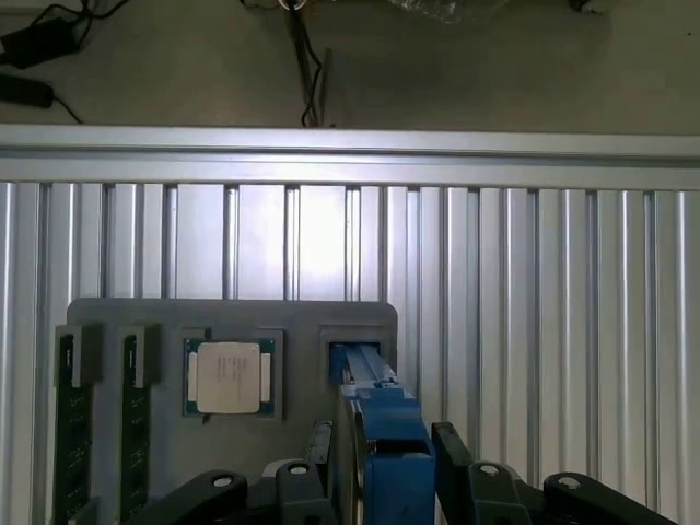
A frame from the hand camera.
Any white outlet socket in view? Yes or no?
No.
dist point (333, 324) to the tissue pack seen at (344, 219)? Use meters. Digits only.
Not in frame.
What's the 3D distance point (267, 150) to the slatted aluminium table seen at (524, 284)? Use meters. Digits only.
0.191
